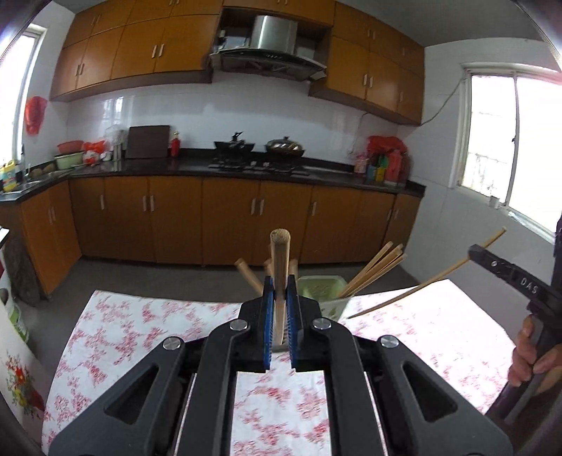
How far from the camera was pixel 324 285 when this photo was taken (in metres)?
0.40

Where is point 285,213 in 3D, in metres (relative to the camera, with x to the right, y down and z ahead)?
(0.035, -0.105, 1.562)

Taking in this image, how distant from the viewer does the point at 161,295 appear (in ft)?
4.12

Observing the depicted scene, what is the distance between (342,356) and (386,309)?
0.58 meters

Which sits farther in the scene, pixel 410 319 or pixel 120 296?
pixel 410 319

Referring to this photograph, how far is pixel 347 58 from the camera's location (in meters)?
1.34

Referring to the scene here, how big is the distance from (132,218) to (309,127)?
5.639 feet

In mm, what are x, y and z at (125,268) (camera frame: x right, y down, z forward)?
(-1241, 328, 1387)

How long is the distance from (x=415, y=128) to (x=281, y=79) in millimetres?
1477

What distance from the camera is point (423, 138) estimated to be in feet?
5.66

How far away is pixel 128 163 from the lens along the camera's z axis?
4.515 feet

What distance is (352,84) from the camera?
144.8cm

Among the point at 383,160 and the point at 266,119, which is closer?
the point at 266,119

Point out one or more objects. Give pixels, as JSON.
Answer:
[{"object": "chopstick", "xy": [280, 267]}]

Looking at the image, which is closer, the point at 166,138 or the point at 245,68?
the point at 245,68

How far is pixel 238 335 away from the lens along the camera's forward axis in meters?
0.07

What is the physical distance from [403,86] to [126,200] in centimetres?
257.8

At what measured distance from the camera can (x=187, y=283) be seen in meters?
1.43
